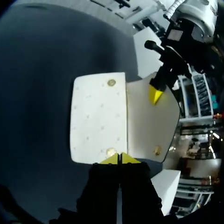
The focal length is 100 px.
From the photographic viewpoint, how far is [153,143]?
18.3cm

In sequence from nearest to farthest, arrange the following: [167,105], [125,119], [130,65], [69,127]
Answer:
[167,105] → [125,119] → [69,127] → [130,65]

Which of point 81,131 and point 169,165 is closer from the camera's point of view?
point 81,131

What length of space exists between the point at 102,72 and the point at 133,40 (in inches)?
17.28

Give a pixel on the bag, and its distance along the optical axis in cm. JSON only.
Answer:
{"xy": [98, 117], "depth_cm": 20.4}

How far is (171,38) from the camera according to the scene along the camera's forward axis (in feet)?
0.37

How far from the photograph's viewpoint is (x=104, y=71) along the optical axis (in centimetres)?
33.6

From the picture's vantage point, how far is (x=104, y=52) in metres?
0.35

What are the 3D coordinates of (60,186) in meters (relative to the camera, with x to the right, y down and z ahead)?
(-0.143, 0.195, 0.180)

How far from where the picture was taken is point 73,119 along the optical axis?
0.699ft

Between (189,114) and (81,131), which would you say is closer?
(81,131)

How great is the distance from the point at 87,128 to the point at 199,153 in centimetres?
418.7

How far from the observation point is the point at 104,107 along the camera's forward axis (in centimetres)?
20.7

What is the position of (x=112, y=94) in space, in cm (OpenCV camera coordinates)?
(0.0, -3.8, 21.2)

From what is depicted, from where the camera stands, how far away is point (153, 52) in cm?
40.1

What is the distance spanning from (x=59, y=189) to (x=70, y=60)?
36.8 cm

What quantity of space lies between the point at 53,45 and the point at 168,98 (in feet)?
1.14

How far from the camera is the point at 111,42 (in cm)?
38.4
